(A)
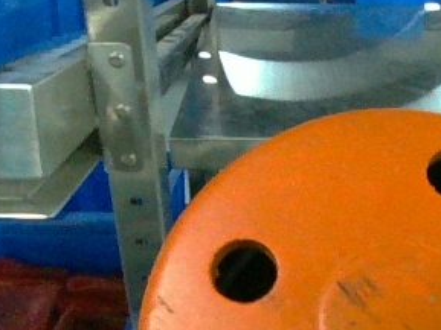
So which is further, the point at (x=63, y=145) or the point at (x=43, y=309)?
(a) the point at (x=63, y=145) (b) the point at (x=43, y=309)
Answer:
(b)
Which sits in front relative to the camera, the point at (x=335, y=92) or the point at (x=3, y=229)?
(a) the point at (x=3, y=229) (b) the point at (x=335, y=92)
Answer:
(b)
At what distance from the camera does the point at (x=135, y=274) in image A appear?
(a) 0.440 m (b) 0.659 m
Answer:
(b)
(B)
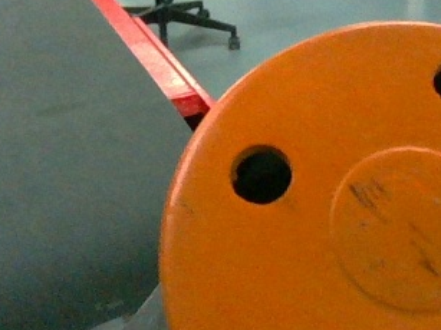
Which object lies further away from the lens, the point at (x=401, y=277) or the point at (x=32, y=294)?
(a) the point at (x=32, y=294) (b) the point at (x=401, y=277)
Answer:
(a)
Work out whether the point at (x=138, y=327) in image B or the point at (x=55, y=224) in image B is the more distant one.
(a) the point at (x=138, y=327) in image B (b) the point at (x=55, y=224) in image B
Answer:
(b)
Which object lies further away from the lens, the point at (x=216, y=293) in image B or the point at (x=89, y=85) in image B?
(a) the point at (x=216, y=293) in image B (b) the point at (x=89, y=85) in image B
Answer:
(b)
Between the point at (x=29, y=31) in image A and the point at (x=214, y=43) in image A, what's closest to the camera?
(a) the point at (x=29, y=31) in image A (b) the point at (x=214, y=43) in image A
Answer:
(a)
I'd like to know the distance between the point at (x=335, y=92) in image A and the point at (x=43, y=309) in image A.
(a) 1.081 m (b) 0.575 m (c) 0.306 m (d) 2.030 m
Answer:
(b)
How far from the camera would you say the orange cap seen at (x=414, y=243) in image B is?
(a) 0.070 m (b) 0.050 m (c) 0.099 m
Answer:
(a)
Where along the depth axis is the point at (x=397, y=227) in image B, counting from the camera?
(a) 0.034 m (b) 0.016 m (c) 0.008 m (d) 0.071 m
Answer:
(d)
